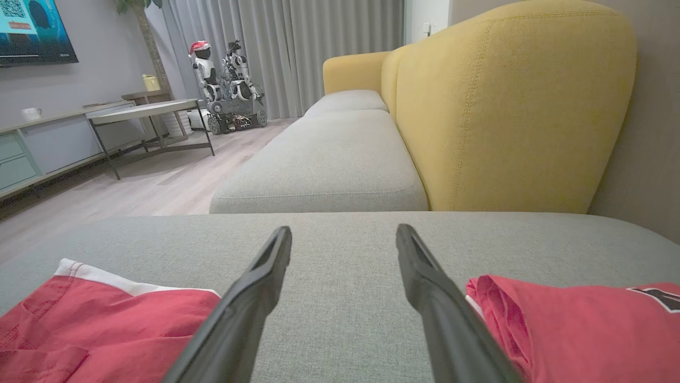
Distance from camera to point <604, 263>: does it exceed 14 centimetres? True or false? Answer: True.
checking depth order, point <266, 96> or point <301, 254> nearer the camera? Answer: Point <301, 254>.
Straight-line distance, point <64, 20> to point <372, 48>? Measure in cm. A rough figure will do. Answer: 304 centimetres.
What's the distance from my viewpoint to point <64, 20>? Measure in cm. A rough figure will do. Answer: 205 centimetres.
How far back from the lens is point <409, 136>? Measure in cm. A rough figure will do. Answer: 94 centimetres.
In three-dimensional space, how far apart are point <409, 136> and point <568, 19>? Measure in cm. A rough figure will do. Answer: 57 centimetres.
